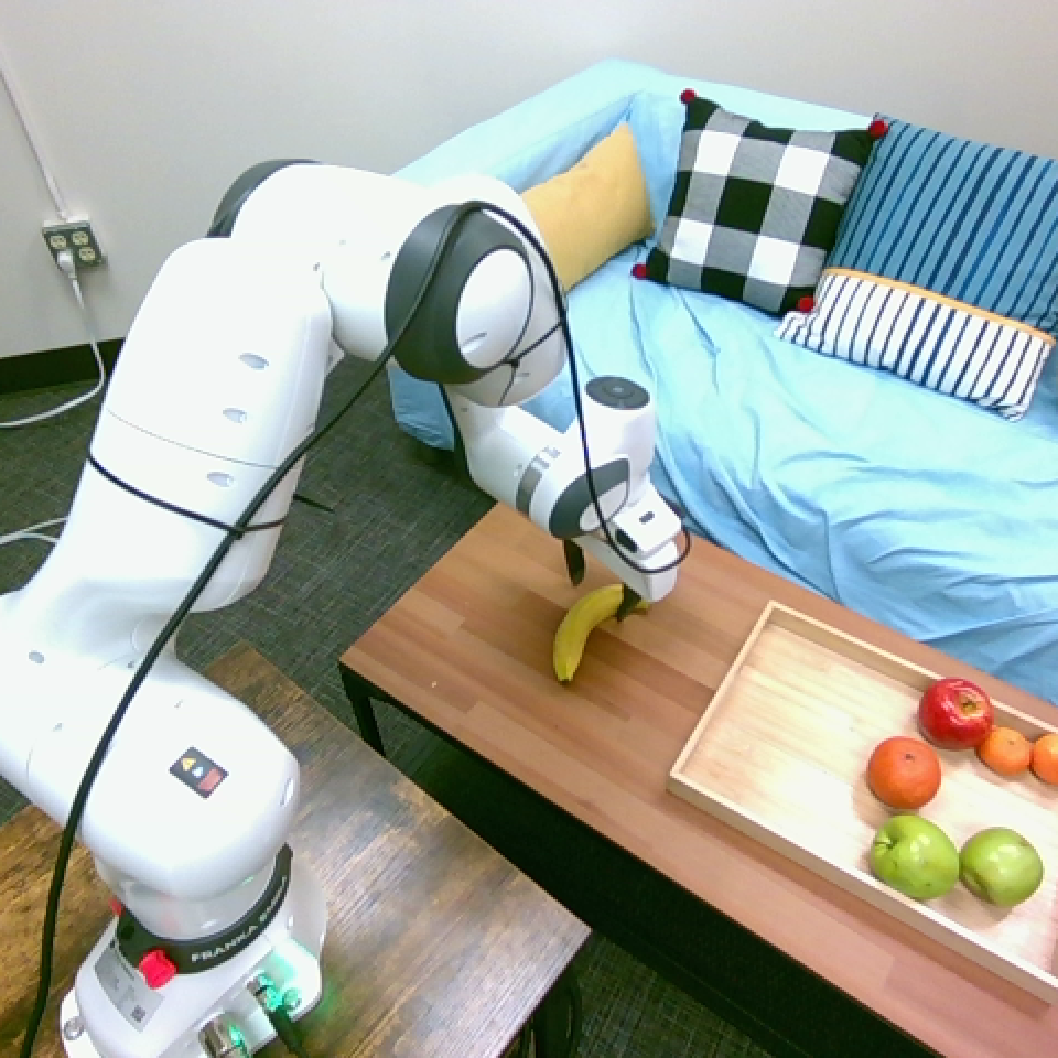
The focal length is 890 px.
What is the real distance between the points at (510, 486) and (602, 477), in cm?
9.7
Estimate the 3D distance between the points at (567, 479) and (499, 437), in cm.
8.9
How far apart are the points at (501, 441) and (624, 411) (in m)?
0.130
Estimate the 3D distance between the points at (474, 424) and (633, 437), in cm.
16.7
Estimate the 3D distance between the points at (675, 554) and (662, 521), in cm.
4.6
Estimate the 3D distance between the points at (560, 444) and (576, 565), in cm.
28.8
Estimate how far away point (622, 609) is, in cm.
112.2
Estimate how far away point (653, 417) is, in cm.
92.5
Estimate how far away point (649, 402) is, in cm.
91.2
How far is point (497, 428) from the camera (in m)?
0.904
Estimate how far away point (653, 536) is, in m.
0.985
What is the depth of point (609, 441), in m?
0.895
